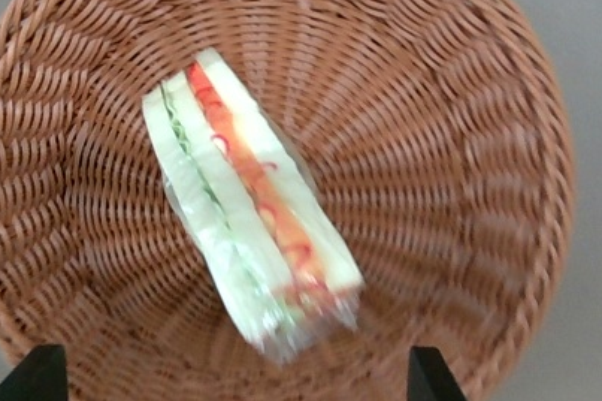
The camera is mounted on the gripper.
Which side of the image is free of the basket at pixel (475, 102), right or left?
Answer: left
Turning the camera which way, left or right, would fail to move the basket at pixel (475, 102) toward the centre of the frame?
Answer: left
